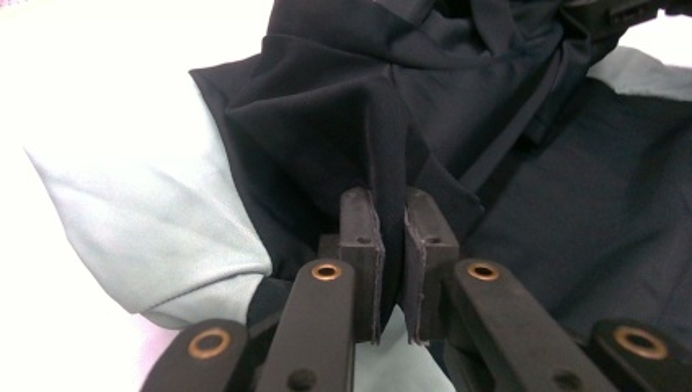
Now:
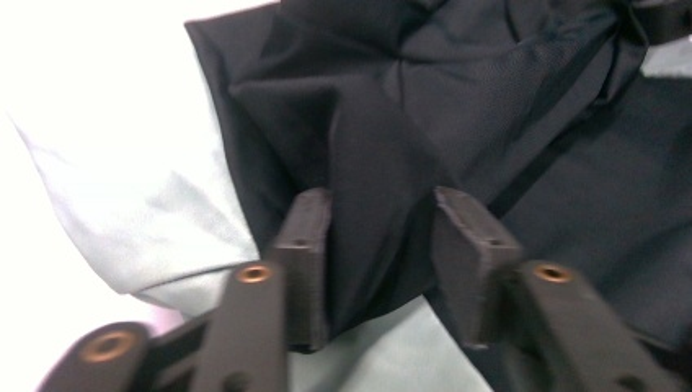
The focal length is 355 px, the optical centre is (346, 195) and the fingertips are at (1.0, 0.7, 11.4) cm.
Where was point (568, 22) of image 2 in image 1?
[532, 37]
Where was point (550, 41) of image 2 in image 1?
[523, 57]
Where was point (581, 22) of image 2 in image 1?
[541, 37]
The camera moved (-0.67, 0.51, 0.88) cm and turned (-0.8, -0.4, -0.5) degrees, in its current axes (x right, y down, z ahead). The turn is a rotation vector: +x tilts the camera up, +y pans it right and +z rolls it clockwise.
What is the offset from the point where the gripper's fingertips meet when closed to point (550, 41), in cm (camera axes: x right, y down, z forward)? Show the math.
In image 1: (523, 57)
Lens distortion: small
Without the rotation = (523, 57) rotated by (0.8, 0.4, 0.5) degrees = (528, 52)
Parallax in x = 528 − 550 = -22 px
Pixels from centre = 528 − 346 = 182 px
Depth = (focal length × move right − pixels from centre × move ahead) / parallax = (355 × (-0.67) − 182 × 0.88) / (-22) = (-237.85 − 160.16) / (-22) = -398.01 / (-22) = 18.1 cm
Right of the camera = (x − centre x) × depth / focal length = (550 − 346) × 18.1 / 355 = 10.4 cm
Down from the camera = (y − centre y) × depth / focal length = (41 − 195) × 18.1 / 355 = -7.9 cm
Offset = (right, down, depth) − fingertips = (10.4, -7.9, 18.1) − (1.0, 0.7, 11.4) = (9.4, -8.6, 6.7) cm
Between the fingers? no
